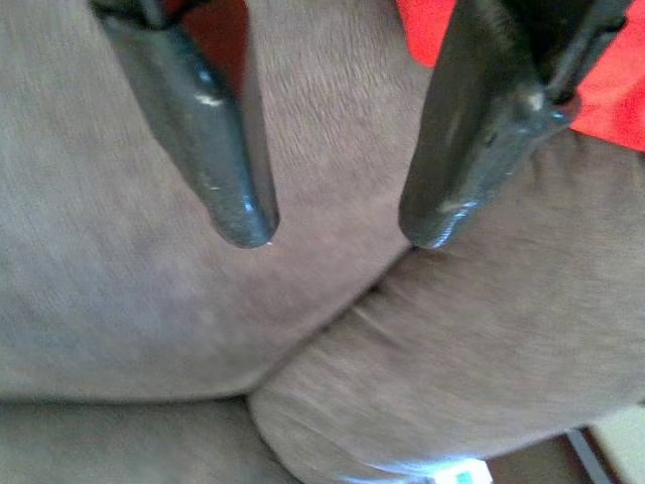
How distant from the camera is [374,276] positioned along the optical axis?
0.376m

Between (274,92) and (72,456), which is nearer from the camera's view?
(274,92)

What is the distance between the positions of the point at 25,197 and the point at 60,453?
0.354m

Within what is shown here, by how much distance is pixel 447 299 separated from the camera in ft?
1.057

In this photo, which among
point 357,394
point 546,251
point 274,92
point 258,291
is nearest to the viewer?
point 274,92

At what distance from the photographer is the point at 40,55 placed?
7.02 inches

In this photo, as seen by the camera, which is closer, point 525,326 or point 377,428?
point 525,326

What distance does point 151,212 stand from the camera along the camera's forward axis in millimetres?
245

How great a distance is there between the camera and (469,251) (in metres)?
0.305

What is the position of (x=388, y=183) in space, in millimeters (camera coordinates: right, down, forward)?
(45, -41, 284)

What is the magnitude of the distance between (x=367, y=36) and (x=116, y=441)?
0.494 m

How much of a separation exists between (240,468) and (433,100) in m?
0.554

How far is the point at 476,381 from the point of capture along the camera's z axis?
34.2cm

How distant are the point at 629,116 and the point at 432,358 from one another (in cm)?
23.1

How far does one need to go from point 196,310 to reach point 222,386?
218mm

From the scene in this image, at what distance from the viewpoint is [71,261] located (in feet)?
0.845

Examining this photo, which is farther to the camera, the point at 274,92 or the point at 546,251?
the point at 546,251

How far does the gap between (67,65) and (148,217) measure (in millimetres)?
93

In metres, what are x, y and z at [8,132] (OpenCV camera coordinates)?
(-0.154, -0.053, 0.192)

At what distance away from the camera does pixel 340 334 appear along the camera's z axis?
415 mm

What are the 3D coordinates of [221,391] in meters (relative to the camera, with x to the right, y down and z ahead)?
(-0.136, 0.197, 0.521)

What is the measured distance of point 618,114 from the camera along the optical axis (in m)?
0.199

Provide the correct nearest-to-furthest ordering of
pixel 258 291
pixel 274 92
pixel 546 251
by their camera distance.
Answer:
pixel 274 92
pixel 546 251
pixel 258 291
